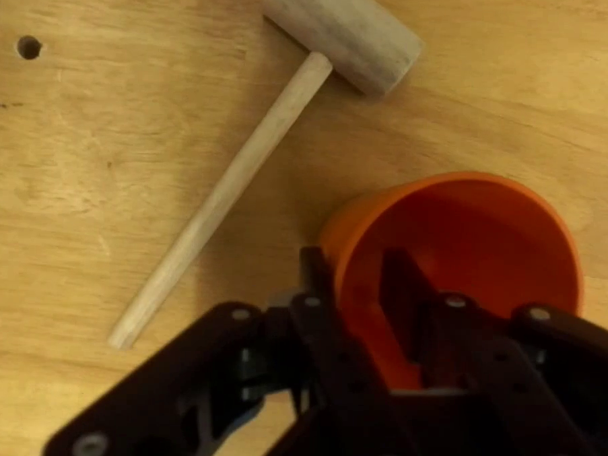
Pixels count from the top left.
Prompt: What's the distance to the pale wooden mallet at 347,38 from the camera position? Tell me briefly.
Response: About 200 millimetres from the camera.

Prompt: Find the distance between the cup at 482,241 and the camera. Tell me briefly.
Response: About 202 millimetres from the camera.

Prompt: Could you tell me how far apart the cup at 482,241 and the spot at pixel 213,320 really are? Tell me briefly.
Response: About 127 millimetres.

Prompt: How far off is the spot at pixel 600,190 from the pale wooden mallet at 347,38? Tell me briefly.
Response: It comes to 152 millimetres.

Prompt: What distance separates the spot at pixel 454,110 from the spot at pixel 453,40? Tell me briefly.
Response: I'd say 32 millimetres.

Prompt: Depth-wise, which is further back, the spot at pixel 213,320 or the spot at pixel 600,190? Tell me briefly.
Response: The farther one is the spot at pixel 600,190.

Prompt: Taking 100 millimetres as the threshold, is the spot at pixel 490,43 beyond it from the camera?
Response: Yes

